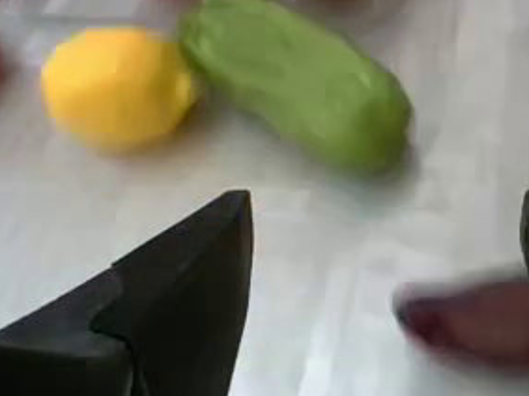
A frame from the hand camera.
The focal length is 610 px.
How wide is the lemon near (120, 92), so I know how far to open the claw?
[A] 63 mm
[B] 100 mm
[A]
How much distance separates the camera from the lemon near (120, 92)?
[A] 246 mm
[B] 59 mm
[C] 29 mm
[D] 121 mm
[A]
